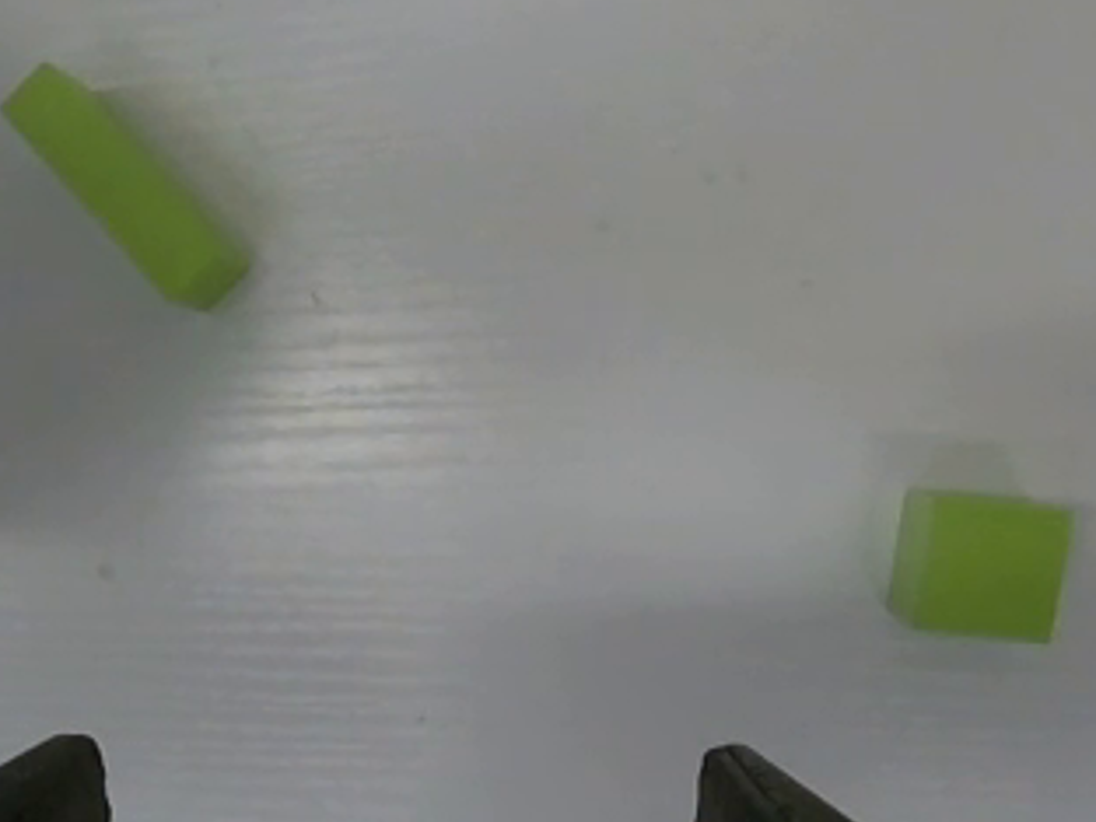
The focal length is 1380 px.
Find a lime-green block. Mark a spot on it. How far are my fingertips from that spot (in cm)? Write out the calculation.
Where the fingertips would meet: pixel (393, 775), depth ≈ 14.9 cm
Lime-green block: pixel (194, 260), depth ≈ 25.9 cm
Forward = object depth - fingertip depth = 25.9 - 14.9 = 11.0 cm
Right of the fingertips ≈ -4.2 cm
Down from the fingertips ≈ -8.3 cm
Distance = sqrt(forward^2 + right^2 + down^2) = sqrt(11.0^2 + (-4.2)^2 + (-8.3)^2) = 14.4 cm
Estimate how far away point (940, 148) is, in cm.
26.4
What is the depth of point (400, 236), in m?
0.278
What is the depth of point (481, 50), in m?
0.272
